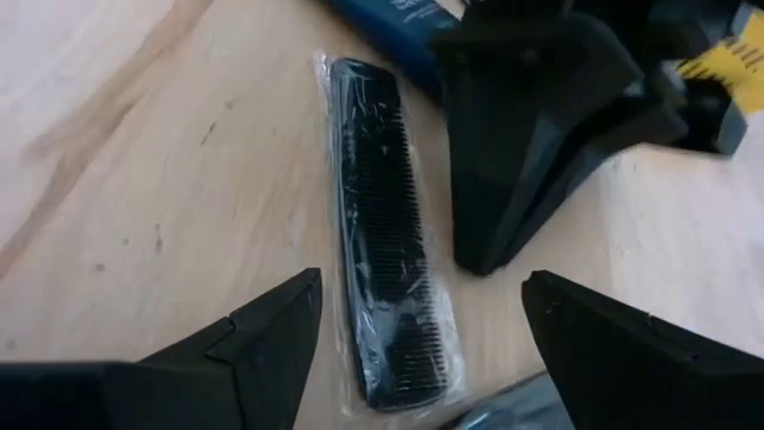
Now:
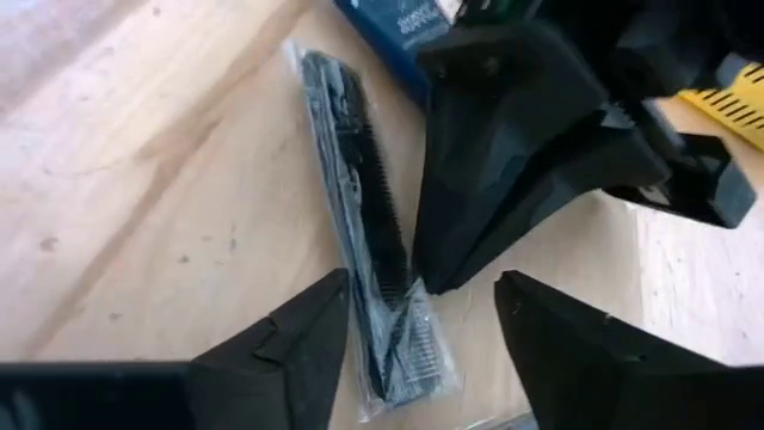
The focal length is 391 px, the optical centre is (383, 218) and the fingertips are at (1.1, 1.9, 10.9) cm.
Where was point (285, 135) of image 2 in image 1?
[214, 116]
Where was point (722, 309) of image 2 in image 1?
[688, 263]
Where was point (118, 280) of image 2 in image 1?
[14, 299]
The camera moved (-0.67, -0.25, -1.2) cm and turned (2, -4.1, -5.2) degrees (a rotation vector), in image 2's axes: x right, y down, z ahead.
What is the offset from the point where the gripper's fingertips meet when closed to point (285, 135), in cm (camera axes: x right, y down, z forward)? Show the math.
Same point in image 1: (214, 116)
Lens distortion: small
Without the rotation = (214, 116) rotated by (-2, 4.1, 5.2) degrees = (256, 120)
Parallax in x = 256 - 285 = -29 px
Pixels from centre = 256 - 383 = -127 px
Depth = (focal length * move right - pixels from centre * move ahead) / parallax = (391 * (-0.67) - (-127) * (-1.2)) / (-29) = (-261.97 - 152.4) / (-29) = -414.37 / (-29) = 14.3 cm
Right of the camera = (x - centre x) * depth / focal length = (285 - 383) * 14.3 / 391 = -3.6 cm
Down from the camera = (y - centre y) * depth / focal length = (135 - 218) * 14.3 / 391 = -3.0 cm
From the fingertips = (right, down, depth) - fingertips = (-3.6, -3.0, 14.3) - (1.1, 1.9, 10.9) = (-4.7, -4.9, 3.4) cm
Is that point where the fingertips would close? no
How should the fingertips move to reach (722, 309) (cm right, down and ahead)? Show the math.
Same point in image 1: (688, 263)
Lens distortion: small
Without the rotation = (688, 263) rotated by (-2, 4.1, 5.2) degrees = (731, 311)
Parallax in x = 731 - 722 = 9 px, too small to triangulate
Estimated depth: about 19.7 cm
Right of the camera: about 17.3 cm
Down from the camera: about 4.7 cm
From the fingertips = (right, down, depth) - fingertips = (17.3, 4.7, 19.7) - (1.1, 1.9, 10.9) = (16.2, 2.8, 8.8) cm
Is that point where the fingertips would close? no
